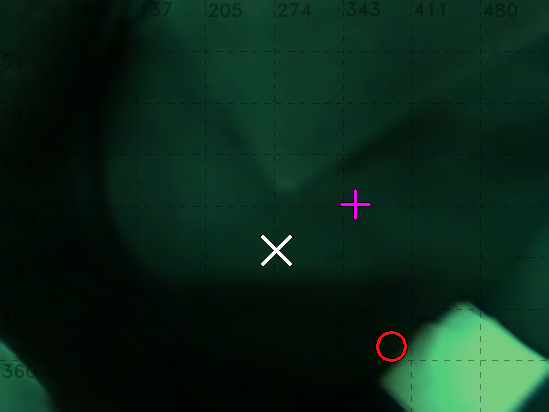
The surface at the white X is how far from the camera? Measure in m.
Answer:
approx. 0.179m
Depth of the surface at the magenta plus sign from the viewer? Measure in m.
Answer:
approx. 0.172m
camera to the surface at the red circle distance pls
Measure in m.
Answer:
approx. 0.176m
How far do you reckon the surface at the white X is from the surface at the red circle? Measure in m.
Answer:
approx. 0.043m
